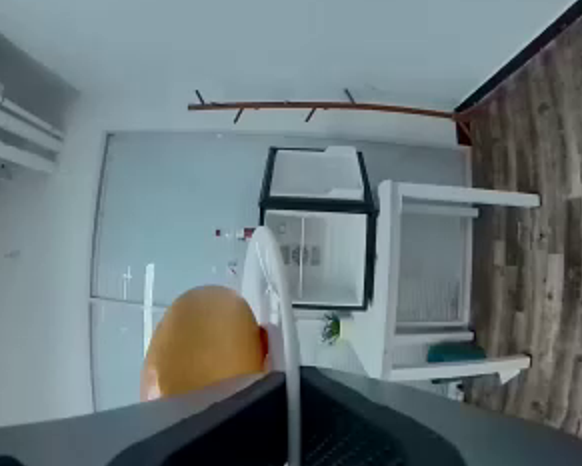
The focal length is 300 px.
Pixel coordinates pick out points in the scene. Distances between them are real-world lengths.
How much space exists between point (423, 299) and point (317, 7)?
1.60 meters

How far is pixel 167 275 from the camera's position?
5.626ft

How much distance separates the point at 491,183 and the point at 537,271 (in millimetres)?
585

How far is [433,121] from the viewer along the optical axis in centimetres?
170.7

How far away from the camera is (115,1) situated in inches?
36.35

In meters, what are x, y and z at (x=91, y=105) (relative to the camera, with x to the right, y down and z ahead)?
(-1.348, -0.847, 1.720)

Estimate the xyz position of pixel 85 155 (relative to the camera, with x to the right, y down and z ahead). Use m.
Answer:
(-1.340, -0.496, 1.711)

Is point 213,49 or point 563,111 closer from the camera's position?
point 563,111

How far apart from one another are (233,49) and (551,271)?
1764 mm

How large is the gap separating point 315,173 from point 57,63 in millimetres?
1605

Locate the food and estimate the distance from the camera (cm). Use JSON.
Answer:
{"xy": [205, 339], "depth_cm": 12.9}

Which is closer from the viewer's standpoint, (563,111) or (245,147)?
(563,111)

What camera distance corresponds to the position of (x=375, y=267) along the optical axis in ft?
3.94

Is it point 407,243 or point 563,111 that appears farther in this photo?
point 407,243

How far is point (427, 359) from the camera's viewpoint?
1598mm

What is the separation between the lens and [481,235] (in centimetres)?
158.2

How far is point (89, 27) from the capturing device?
106.6 centimetres

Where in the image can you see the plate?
(277, 285)

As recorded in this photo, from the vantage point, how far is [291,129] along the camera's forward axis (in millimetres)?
1723
